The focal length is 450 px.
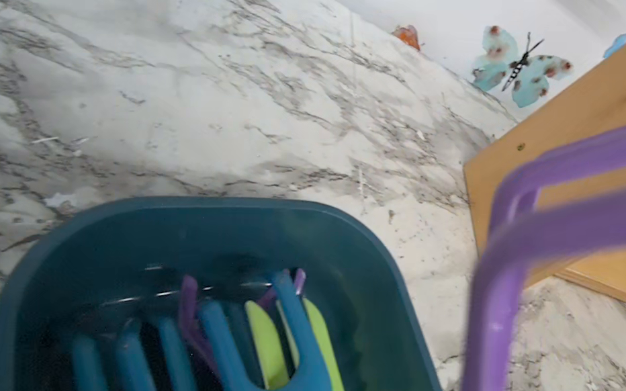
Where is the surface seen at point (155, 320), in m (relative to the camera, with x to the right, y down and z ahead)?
(-0.068, 0.054, 0.241)

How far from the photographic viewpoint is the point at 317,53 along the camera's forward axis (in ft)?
1.427

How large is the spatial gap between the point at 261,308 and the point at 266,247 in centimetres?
3.4

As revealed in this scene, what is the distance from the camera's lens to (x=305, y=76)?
1.345 feet

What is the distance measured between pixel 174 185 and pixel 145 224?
0.087 m

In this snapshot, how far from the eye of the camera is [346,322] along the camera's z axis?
277mm

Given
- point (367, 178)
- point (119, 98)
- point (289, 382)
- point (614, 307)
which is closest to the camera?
point (289, 382)

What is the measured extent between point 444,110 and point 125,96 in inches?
12.50

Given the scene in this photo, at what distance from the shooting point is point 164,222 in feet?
0.718

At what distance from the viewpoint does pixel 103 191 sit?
28.0cm

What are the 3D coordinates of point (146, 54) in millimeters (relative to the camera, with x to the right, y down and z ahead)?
(-103, -88, 341)

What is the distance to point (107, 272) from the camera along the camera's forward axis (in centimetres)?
23.2

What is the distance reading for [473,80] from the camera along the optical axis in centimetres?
58.8

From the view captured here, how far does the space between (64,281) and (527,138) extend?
0.350m

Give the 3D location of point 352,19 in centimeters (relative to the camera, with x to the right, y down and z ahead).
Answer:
(4.7, -18.1, 50.1)

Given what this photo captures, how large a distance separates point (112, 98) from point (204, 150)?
0.056 meters

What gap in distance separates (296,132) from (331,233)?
131 millimetres

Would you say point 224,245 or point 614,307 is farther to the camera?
point 614,307

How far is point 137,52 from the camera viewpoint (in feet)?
1.110

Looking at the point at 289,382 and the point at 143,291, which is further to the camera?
the point at 143,291

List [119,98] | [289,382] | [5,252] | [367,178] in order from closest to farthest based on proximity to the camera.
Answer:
[289,382], [5,252], [119,98], [367,178]

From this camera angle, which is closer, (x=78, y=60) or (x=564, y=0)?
(x=78, y=60)

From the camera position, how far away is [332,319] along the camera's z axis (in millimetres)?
285
